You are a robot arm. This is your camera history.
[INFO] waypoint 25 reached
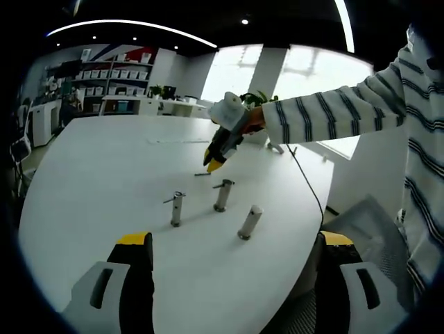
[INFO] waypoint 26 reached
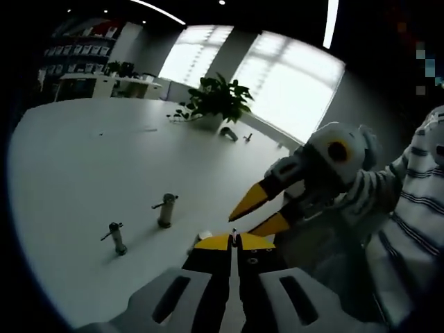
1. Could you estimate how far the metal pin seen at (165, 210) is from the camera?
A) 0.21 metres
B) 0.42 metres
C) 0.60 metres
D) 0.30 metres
A)
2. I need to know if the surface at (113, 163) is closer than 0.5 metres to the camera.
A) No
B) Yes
B)
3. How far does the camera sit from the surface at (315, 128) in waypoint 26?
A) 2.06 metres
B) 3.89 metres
A)
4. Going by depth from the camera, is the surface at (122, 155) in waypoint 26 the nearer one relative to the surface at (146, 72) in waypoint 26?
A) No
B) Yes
B)
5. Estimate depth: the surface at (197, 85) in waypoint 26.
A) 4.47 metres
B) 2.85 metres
B)
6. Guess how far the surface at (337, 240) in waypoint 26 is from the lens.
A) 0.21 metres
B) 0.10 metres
A)
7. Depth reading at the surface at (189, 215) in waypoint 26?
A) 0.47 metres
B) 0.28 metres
B)
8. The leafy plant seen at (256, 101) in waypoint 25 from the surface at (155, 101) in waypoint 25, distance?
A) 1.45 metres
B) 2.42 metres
B)
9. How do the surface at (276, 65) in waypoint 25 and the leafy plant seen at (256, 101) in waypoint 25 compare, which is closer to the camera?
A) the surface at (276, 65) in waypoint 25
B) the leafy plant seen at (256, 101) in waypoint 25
B)
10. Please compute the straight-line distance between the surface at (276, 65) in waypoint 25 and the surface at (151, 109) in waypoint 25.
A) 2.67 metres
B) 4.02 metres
A)
